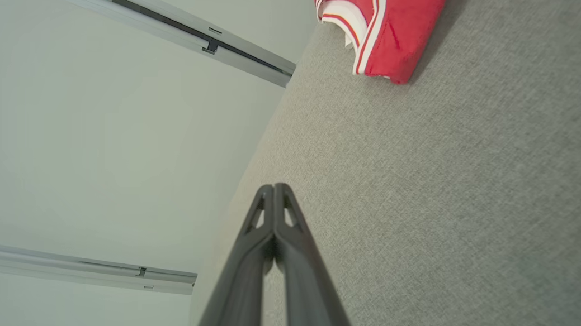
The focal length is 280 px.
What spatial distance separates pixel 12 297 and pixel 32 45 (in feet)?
3.006

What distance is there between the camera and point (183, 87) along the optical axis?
30.74 inches

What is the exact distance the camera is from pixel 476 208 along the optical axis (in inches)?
6.19

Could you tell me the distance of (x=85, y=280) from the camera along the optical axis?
97.6 cm

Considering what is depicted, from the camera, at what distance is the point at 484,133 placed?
16.2 centimetres

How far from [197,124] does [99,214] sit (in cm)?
52.2

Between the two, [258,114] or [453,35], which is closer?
[453,35]

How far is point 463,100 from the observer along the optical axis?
176mm

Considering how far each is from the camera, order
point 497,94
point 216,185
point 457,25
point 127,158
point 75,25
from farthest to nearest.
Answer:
point 216,185 → point 127,158 → point 75,25 → point 457,25 → point 497,94

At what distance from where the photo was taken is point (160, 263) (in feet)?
3.818

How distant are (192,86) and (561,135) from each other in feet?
2.631

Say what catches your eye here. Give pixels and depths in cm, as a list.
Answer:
- jersey (388,14): 21.0 cm

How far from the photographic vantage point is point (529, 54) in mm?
151

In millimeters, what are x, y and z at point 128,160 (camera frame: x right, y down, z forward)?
(-537, -8, 858)

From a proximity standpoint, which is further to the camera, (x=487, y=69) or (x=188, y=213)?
(x=188, y=213)

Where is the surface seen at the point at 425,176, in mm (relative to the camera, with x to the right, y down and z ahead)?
(87, 9, 185)

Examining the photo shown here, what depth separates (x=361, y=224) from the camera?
0.220 metres

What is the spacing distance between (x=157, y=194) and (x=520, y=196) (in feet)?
3.347
